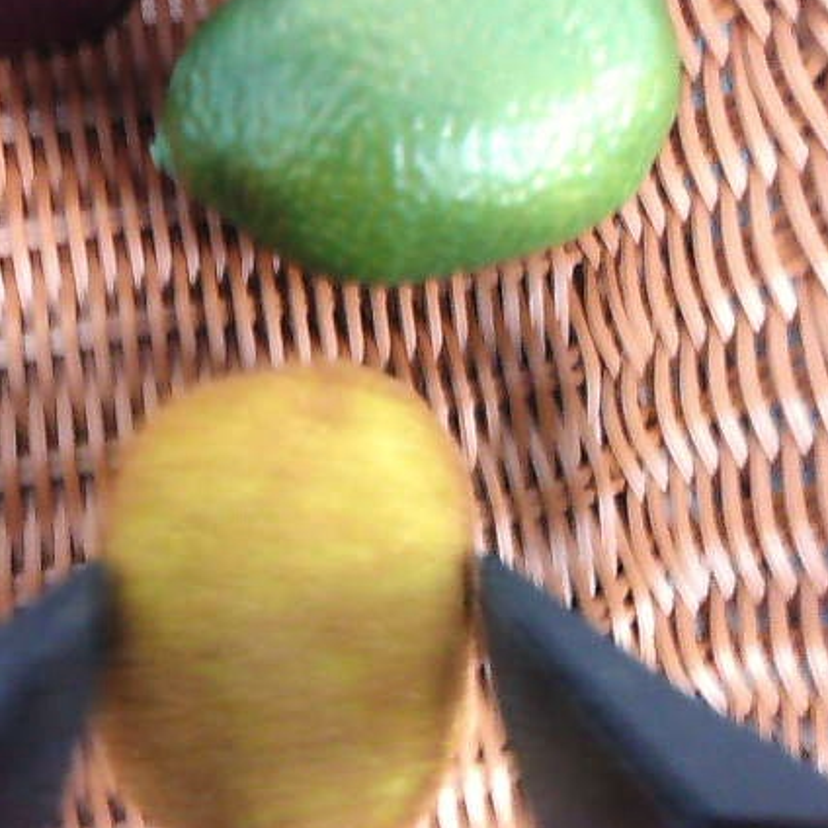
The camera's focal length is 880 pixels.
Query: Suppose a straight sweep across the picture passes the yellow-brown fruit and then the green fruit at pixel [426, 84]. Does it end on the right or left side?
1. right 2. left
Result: 1
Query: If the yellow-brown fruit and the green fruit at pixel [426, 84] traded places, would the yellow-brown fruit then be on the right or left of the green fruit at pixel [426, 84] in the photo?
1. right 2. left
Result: 1
